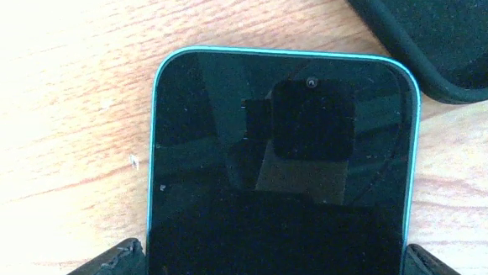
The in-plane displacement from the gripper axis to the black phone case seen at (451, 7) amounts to 4.7 cm to the right and 6.5 cm up.
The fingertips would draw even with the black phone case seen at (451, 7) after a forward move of 2.3 cm.
